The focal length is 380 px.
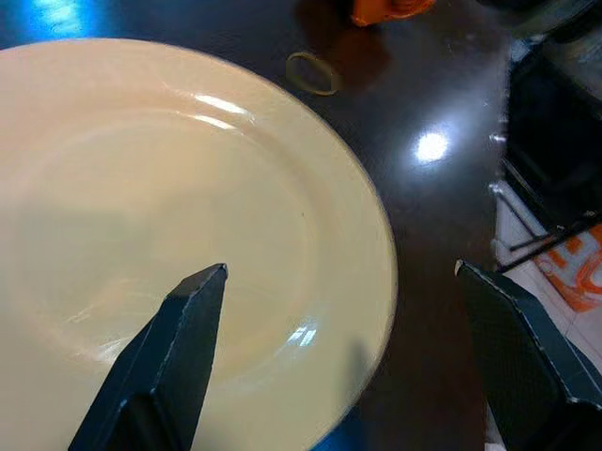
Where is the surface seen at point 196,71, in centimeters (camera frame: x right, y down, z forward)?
(-5.8, -8.4, 21.3)

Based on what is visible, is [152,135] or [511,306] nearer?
[511,306]

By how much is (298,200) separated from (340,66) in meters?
0.16

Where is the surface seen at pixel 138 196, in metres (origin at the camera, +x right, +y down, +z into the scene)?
(-0.071, -0.011, 0.169)

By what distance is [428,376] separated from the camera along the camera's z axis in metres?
0.19

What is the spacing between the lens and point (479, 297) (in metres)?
0.10

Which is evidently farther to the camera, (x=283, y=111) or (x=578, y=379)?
(x=283, y=111)

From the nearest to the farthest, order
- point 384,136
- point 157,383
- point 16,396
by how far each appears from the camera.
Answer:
point 157,383, point 16,396, point 384,136

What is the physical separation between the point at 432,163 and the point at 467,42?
233 mm

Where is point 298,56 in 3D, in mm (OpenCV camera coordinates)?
(-1, -124, 287)

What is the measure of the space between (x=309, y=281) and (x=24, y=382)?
11.2 centimetres

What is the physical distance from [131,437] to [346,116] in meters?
0.25

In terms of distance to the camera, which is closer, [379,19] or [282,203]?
[282,203]

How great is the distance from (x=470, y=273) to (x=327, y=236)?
0.341 ft

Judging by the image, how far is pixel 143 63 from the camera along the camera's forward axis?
200 mm

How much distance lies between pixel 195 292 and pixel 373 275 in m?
0.12

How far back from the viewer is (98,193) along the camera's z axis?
0.534 feet

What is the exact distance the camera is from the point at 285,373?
151mm

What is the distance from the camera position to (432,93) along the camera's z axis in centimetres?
34.8

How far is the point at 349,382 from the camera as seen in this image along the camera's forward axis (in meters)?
0.16

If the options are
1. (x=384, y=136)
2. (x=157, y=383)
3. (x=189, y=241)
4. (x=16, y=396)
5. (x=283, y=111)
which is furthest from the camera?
(x=384, y=136)

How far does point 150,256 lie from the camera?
158 millimetres

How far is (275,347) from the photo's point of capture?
0.16 m
